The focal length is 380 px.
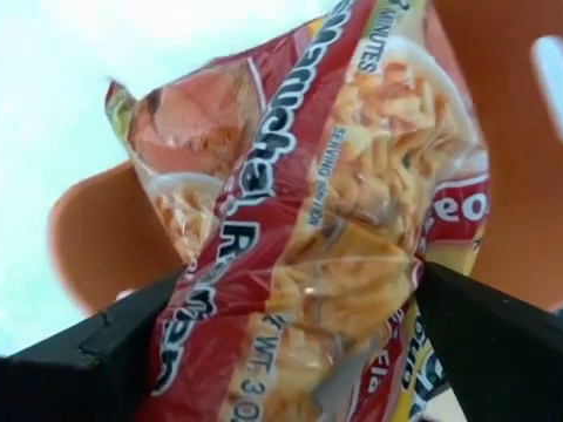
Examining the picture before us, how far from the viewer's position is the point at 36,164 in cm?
20.5

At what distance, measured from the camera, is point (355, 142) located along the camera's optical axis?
0.08 m

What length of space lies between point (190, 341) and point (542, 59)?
22.0 centimetres

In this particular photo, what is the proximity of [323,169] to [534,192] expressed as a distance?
14.8cm

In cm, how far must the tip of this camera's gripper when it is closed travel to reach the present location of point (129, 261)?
9.7

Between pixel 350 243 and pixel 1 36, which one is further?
pixel 1 36

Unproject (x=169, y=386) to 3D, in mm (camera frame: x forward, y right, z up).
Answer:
(68, -21, -32)

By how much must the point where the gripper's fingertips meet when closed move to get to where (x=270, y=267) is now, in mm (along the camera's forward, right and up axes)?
(-38, -9, 8)

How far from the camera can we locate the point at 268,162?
0.08m

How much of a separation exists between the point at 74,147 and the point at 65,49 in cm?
4.9

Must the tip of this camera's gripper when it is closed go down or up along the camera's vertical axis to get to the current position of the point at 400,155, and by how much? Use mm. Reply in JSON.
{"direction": "up", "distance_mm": 31}

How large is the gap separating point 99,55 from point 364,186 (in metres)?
0.17

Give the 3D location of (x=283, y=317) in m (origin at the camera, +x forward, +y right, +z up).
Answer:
(0.071, 0.000, -0.020)

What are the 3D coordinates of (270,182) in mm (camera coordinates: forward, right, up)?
(77, -2, 6)

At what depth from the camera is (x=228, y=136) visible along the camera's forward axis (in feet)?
0.35

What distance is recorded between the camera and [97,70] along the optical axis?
19.1cm

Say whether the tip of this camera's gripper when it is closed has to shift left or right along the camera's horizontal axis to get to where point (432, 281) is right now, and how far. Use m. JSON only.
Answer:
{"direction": "right", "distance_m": 0.031}

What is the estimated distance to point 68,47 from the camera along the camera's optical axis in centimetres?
18.6

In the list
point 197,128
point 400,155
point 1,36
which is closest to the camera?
point 400,155

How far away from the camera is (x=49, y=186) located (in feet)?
0.69

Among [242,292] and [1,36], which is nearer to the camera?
[242,292]

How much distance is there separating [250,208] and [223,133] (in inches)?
1.59

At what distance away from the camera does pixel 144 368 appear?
0.232 feet

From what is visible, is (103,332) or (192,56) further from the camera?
(192,56)

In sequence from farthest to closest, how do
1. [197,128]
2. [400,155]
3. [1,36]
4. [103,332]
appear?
[1,36]
[197,128]
[400,155]
[103,332]

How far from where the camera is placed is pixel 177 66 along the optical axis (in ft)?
0.63
